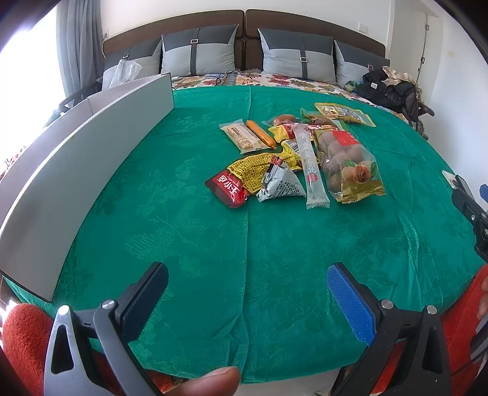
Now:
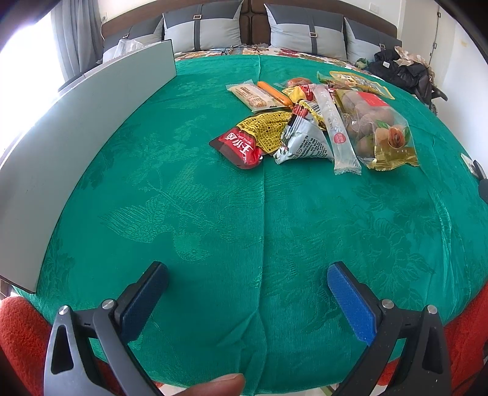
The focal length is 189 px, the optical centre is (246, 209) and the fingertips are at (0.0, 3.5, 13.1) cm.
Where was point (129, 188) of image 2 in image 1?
[140, 218]
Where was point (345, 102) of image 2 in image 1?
[321, 142]
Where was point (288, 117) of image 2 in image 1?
[269, 161]
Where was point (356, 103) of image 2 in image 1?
[329, 144]
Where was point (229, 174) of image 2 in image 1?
[221, 211]
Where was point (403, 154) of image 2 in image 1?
[370, 186]
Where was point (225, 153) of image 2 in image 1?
[218, 194]
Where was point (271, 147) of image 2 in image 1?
[255, 187]
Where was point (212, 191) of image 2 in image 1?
[208, 224]
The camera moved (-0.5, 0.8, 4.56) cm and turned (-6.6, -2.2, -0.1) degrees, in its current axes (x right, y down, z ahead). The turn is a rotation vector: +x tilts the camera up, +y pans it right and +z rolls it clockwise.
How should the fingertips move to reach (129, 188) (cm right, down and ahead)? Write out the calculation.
Same point in image 1: (140, 218)
Lens distortion: too large to triangulate
Estimated depth ≈ 15.2 cm
Right of the camera ≈ -11.0 cm
Down from the camera ≈ -2.0 cm
From the fingertips = (right, down, depth) − fingertips = (-11.0, -2.0, 15.2) − (0.0, 3.5, 13.1) = (-11.0, -5.5, 2.1) cm
Would closing now pinch that exact spot? no
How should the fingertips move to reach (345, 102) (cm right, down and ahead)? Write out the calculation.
Same point in image 1: (321, 142)
Lens distortion: too large to triangulate
Estimated depth ≈ 17.4 cm
Right of the camera ≈ 11.7 cm
Down from the camera ≈ -12.6 cm
From the fingertips = (right, down, depth) − fingertips = (11.7, -12.6, 17.4) − (0.0, 3.5, 13.1) = (11.7, -16.1, 4.3) cm
Would closing now pinch that exact spot? no
